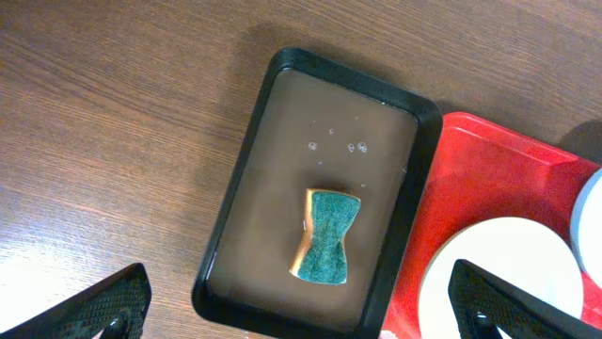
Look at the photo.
The black tray @ <229, 203> is out of line with the gripper, and to fix that it must be moved in the image to the right.
The horizontal direction the black tray @ <229, 203> must move in the image to reach the sponge @ <328, 234> is right.
